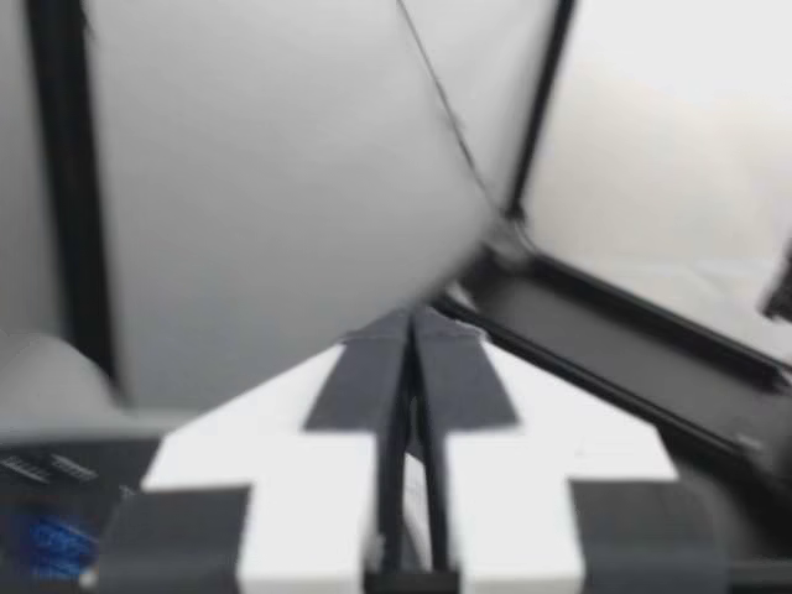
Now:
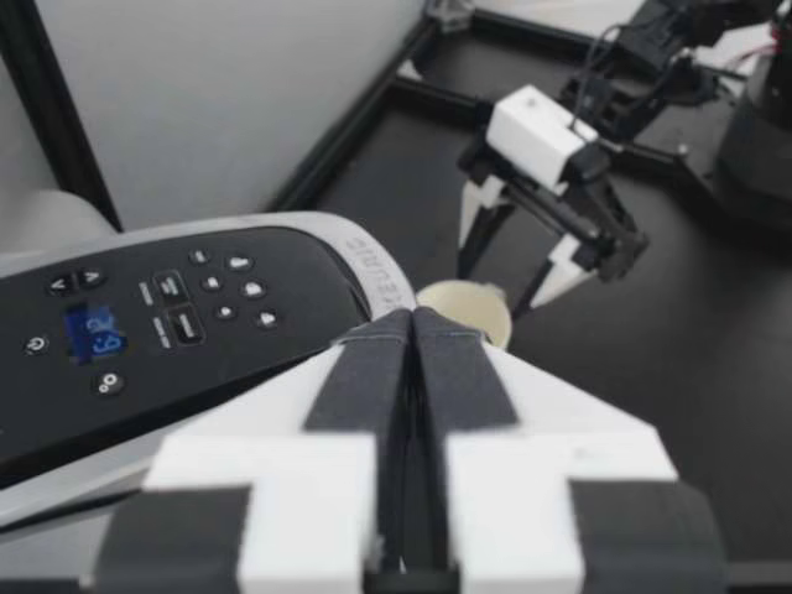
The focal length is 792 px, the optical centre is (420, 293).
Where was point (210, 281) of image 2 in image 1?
hidden
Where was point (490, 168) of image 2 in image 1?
hidden
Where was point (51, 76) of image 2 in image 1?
[94, 211]
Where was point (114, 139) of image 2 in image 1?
[140, 296]
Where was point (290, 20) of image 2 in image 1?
[357, 218]
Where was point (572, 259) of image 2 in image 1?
hidden
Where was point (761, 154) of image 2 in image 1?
out of view
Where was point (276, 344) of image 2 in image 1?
out of view
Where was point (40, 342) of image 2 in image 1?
out of view
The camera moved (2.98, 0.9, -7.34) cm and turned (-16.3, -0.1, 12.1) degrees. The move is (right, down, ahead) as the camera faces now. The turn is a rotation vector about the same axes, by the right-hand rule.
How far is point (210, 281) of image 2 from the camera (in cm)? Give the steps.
Same point in image 1: hidden, so can't triangulate
Depth by eye ≈ 29.9 cm
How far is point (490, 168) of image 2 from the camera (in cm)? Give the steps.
Same point in image 1: hidden, so can't triangulate
Depth by eye ≈ 54.3 cm
